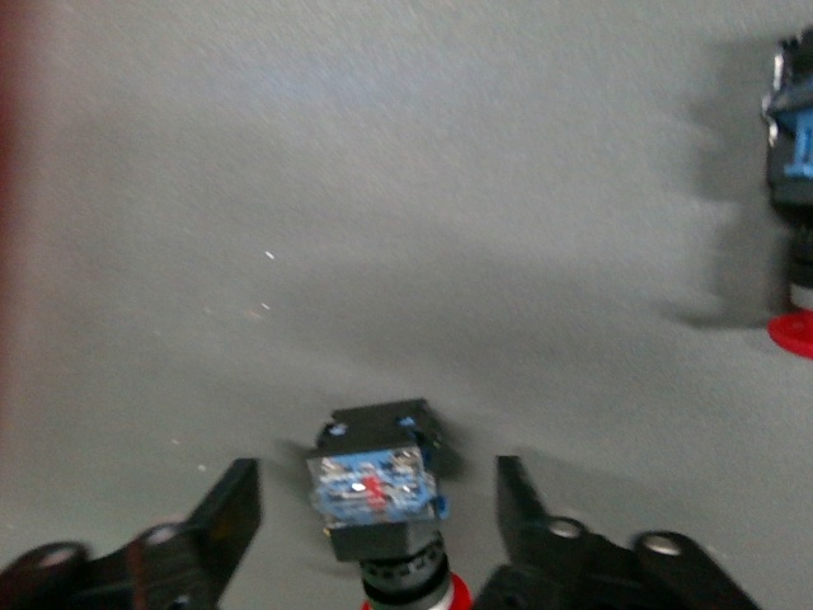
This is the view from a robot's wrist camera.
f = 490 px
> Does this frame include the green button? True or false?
False.
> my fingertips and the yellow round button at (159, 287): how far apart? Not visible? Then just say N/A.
N/A
